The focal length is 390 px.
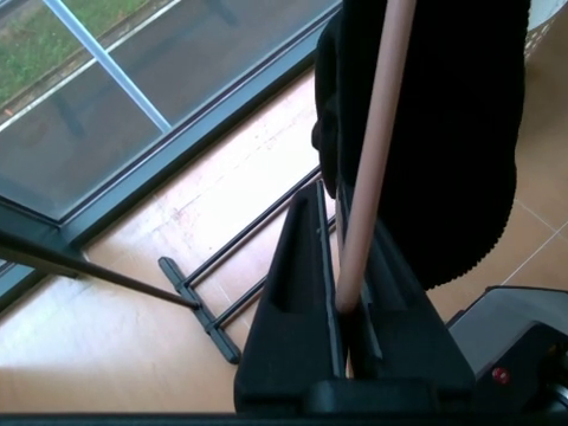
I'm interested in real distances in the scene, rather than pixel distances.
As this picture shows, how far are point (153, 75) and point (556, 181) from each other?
1206 millimetres

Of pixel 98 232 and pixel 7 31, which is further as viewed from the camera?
pixel 98 232

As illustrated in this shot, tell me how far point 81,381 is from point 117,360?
4.75 inches

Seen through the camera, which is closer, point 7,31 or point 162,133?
point 7,31

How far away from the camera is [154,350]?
1115mm

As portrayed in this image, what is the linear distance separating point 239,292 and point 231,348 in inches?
6.09

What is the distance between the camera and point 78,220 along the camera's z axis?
125.7 centimetres

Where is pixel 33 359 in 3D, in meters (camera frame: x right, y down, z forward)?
(-0.745, 0.438, 1.179)

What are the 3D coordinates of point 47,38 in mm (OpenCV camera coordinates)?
(-503, -373, 845)

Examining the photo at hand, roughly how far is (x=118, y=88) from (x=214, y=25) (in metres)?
0.325

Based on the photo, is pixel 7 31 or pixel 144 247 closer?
pixel 7 31

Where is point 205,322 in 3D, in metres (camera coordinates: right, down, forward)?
(-0.217, 0.308, 1.094)

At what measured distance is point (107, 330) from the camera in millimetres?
1163

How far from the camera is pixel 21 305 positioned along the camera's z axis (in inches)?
49.11

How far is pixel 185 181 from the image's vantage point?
51.14 inches

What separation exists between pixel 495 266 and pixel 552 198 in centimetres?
27.5

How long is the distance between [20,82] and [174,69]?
38.6cm

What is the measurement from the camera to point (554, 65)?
121.6 cm

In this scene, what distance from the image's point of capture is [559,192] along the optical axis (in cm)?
107.8

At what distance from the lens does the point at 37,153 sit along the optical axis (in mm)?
1047

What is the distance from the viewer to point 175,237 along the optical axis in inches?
48.22
